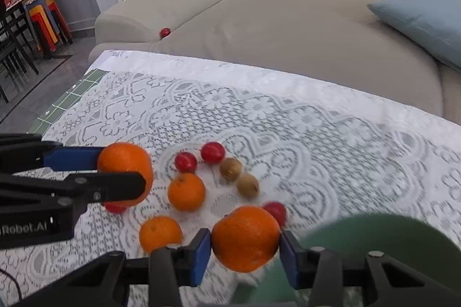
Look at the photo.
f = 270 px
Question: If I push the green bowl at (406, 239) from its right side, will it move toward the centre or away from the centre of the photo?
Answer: toward the centre

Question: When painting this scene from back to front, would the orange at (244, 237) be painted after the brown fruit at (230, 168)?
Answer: yes

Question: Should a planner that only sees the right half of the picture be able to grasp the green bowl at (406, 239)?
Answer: yes

